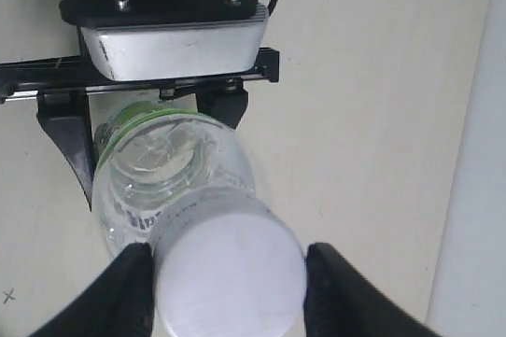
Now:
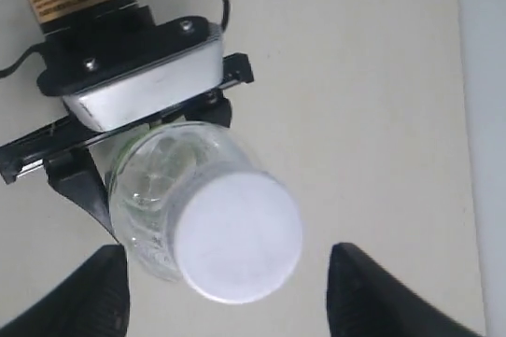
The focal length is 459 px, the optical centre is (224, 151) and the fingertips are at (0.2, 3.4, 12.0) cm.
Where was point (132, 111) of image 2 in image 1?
[149, 69]
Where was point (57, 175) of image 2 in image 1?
[48, 113]
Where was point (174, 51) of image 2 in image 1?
[214, 19]
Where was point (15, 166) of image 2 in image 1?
[7, 89]
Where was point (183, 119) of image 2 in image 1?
[194, 103]
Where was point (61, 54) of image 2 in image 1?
out of view
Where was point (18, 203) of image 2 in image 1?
out of view
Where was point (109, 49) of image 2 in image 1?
out of view
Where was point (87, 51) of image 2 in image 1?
out of view
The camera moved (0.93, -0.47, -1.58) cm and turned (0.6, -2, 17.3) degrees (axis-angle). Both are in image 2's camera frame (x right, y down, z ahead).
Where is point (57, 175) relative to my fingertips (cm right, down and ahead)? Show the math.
In image 1: (48, 113)
Lens distortion: small
Without the rotation = (48, 113) rotated by (-0.6, 2, -17.3) degrees = (63, 169)
Shift in x = 63 - 57 = 6 px, too small to triangulate
Depth ≈ 26.5 cm
Right of the camera = (x - centre x) · depth / focal length = (57 - 224) · 26.5 / 459 = -9.6 cm
Down from the camera = (y - centre y) · depth / focal length = (175 - 151) · 26.5 / 459 = 1.4 cm
Offset = (right, down, depth) - fingertips = (-9.6, 1.4, 26.5) - (0.2, 3.4, 12.0) = (-9.8, -2.0, 14.5) cm
If I closed now, would that point be between the fingertips? no
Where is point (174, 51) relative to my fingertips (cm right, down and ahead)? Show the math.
In image 1: (214, 19)
Lens distortion: small
Without the rotation = (214, 19) rotated by (-0.6, 2, -17.3) degrees = (192, 31)
Shift in y = 31 - 51 = -20 px
Pixels from centre = 31 - 151 = -120 px
Depth = (focal length · move down - pixels from centre · move ahead) / shift = (459 · (-0.47) - (-120) · (-1.58)) / (-20) = (-215.73 - 189.6) / (-20) = -405.33 / (-20) = 20.3 cm
Right of the camera = (x - centre x) · depth / focal length = (174 - 224) · 20.3 / 459 = -2.2 cm
Down from the camera = (y - centre y) · depth / focal length = (51 - 151) · 20.3 / 459 = -4.4 cm
Offset = (right, down, depth) - fingertips = (-2.2, -4.4, 20.3) - (0.2, 3.4, 12.0) = (-2.4, -7.8, 8.3) cm
If I closed now, would that point be between the fingertips? no
